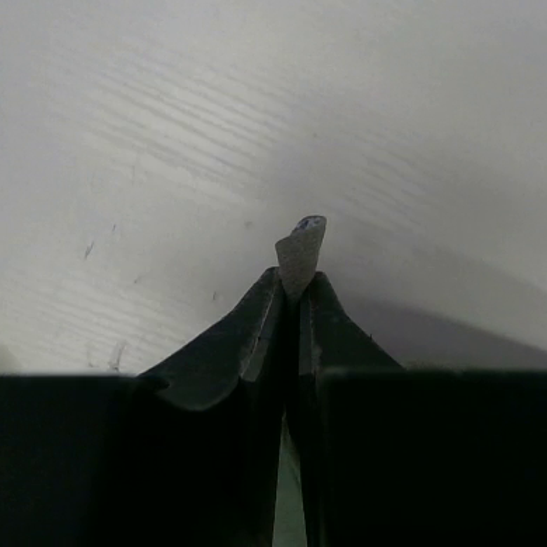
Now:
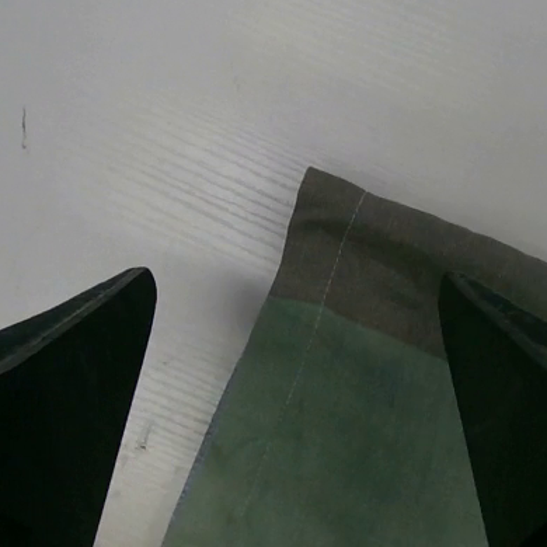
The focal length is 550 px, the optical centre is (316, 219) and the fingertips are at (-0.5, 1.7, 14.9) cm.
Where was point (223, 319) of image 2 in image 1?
[202, 233]
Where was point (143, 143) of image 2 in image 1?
[104, 43]
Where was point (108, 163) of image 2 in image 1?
[64, 65]
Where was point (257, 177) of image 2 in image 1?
[232, 82]
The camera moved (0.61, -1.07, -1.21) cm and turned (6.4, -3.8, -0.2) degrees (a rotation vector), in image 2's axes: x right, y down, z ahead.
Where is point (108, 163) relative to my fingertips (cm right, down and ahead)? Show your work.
Same point in image 1: (64, 65)
Lens distortion: small
With the camera's turn undone = (64, 65) rotated by (-6.4, 3.8, 0.2) degrees = (113, 132)
Shift in y = 132 − 163 = -31 px
Pixels from centre = 132 − 219 = -87 px
Depth = (focal length × move down − pixels from centre × move ahead) / shift = (550 × (-1.07) − (-87) × (-1.21)) / (-31) = (-588.5 − 105.27) / (-31) = -693.77 / (-31) = 22.4 cm
Right of the camera = (x − centre x) × depth / focal length = (108 − 316) × 22.4 / 550 = -8.5 cm
Down from the camera = (y − centre y) × depth / focal length = (163 − 219) × 22.4 / 550 = -2.3 cm
From the fingertips = (right, down, depth) − fingertips = (-8.5, -2.3, 22.4) − (-0.5, 1.7, 14.9) = (-8.0, -4.0, 7.5) cm
Between the fingers? no
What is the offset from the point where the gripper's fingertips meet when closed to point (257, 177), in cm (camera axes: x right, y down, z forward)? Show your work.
Same point in image 1: (232, 82)
Lens distortion: small
With the camera's turn undone = (232, 82) rotated by (-6.4, 3.8, 0.2) degrees = (271, 146)
Shift in y = 146 − 177 = -31 px
Pixels from centre = 146 − 219 = -73 px
Depth = (focal length × move down − pixels from centre × move ahead) / shift = (550 × (-1.07) − (-73) × (-1.21)) / (-31) = (-588.5 − 88.33) / (-31) = -676.83 / (-31) = 21.8 cm
Right of the camera = (x − centre x) × depth / focal length = (257 − 316) × 21.8 / 550 = -2.3 cm
Down from the camera = (y − centre y) × depth / focal length = (177 − 219) × 21.8 / 550 = -1.7 cm
From the fingertips = (right, down, depth) − fingertips = (-2.3, -1.7, 21.8) − (-0.5, 1.7, 14.9) = (-1.8, -3.4, 6.9) cm
Between the fingers? no
